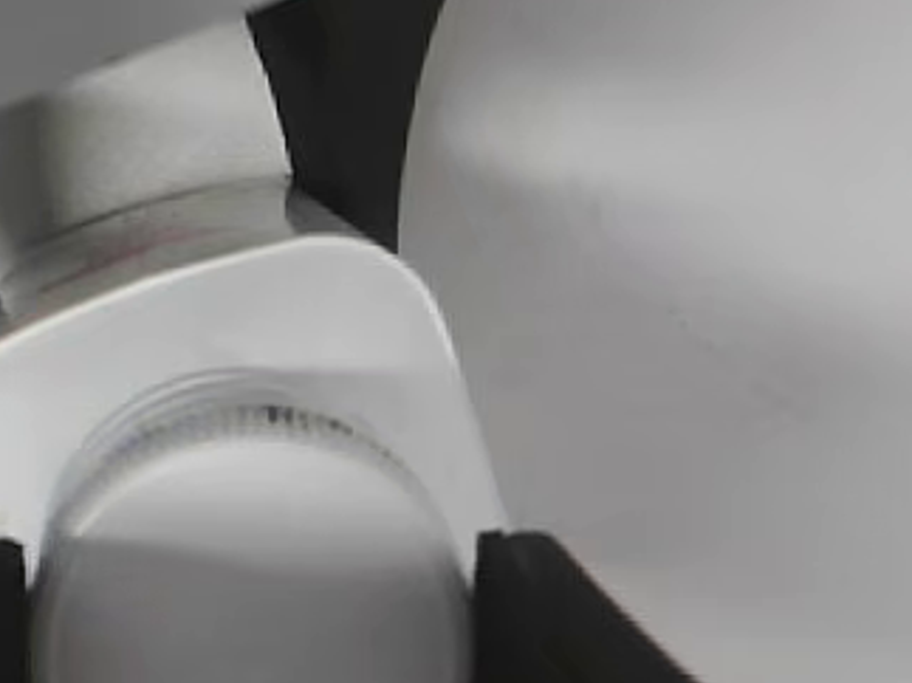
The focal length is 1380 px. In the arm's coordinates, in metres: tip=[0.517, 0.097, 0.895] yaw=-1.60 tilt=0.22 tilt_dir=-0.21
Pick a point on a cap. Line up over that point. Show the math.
Cap: at (249, 642)
Where the gripper would land: (255, 642)
Error right in the picture ≈ -0.001 m
Error up in the picture ≈ 0.001 m
Picture right, in the arm's axes = (cos(yaw), sin(yaw)) = (cos(-1.60), sin(-1.60)) = (-0.029, -1.000)
Picture up, in the arm's axes = (-sin(yaw), cos(yaw)) = (1.000, -0.029)
Move = error right * picture right + error up * picture up = -0.001 * (-0.029, -1.000) + 0.001 * (1.000, -0.029) = (0.001, 0.001) m
New position = tip + move = (0.517, 0.097) + (0.001, 0.001) = (0.518, 0.098) m
Distance to move = sqrt(0.001^2 + 0.001^2) = 0.001 m
Lined up before the move (within 0.02 m)? 0.001 < 0.02, so yes
